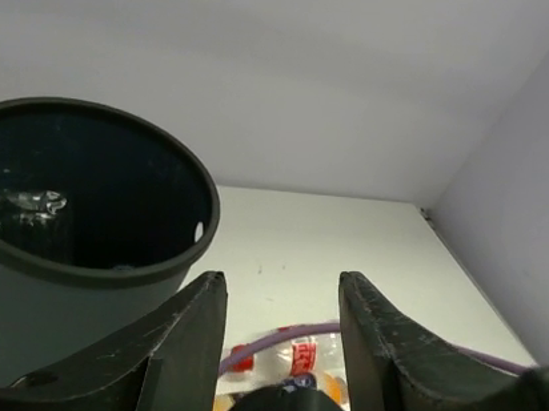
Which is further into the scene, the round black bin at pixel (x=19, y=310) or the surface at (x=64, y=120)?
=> surface at (x=64, y=120)
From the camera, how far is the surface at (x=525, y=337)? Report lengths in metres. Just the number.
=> 0.920
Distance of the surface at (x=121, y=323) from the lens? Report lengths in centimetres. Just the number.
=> 36.1
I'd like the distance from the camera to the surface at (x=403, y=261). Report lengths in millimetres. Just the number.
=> 918
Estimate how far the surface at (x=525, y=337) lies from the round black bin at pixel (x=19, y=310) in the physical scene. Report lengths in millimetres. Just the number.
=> 872
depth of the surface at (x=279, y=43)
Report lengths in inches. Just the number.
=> 29.7
